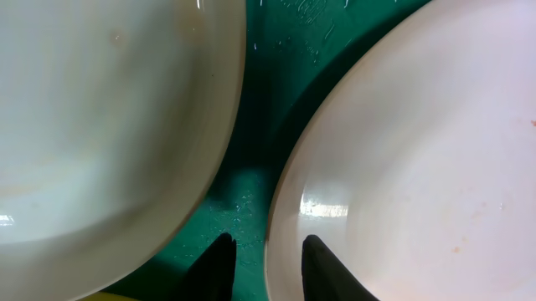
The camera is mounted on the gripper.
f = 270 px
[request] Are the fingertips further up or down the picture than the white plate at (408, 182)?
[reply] down
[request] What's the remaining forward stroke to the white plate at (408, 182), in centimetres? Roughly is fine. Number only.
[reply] 2
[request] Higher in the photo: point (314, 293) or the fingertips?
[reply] the fingertips
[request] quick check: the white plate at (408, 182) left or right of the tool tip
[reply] right
